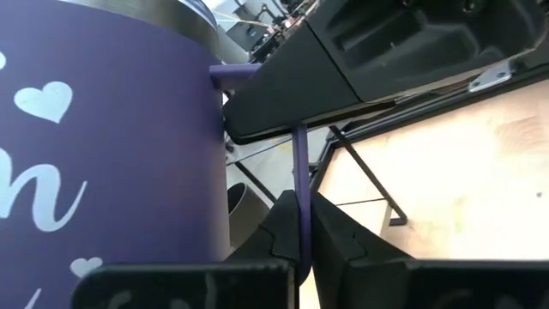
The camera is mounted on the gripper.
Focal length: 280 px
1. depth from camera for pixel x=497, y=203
29.5 cm
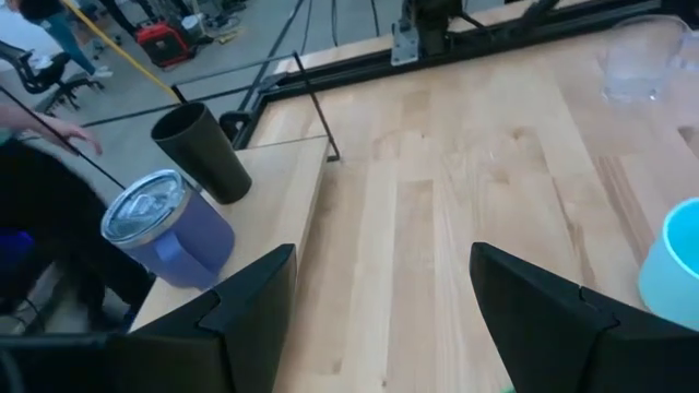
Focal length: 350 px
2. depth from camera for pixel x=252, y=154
56.8 cm
